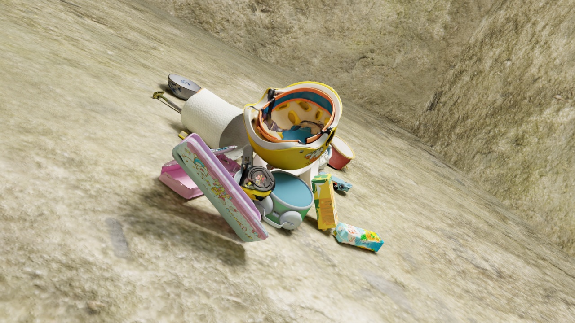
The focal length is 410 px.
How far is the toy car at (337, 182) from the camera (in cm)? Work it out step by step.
Endpoints: (319, 172), (351, 187)
Physical size ≈ 10.9 cm
Size in pixels = √((351 - 319)² + (187 - 172)²) = 35 px
Depth = focal length × physical size / size in pixels = 410 × 10.9 / 35 = 127.7 cm
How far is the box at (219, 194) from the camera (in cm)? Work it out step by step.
Endpoints: (182, 140), (264, 239)
Physical size ≈ 22.6 cm
Size in pixels = √((264 - 182)² + (239 - 140)²) = 129 px
Depth = focal length × physical size / size in pixels = 410 × 22.6 / 129 = 71.8 cm
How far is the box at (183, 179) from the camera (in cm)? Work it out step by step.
Endpoints: (163, 183), (237, 162)
Physical size ≈ 16.1 cm
Size in pixels = √((237 - 163)² + (183 - 162)²) = 77 px
Depth = focal length × physical size / size in pixels = 410 × 16.1 / 77 = 85.7 cm
